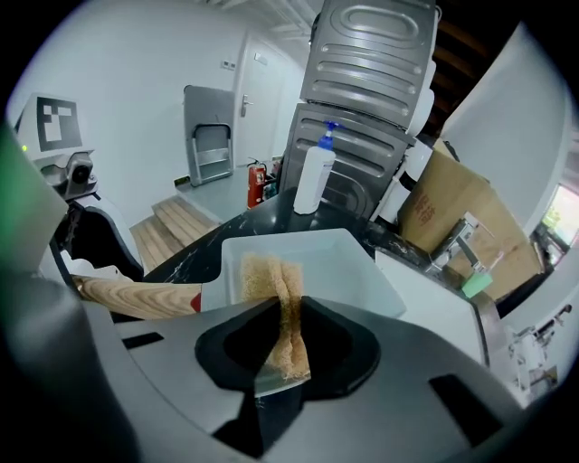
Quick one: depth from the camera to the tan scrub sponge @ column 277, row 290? Roughly 0.109 metres
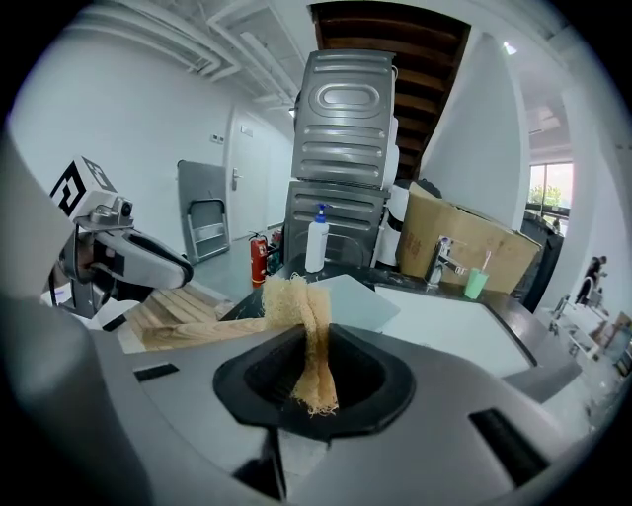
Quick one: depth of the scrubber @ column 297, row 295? Roughly 0.117 metres
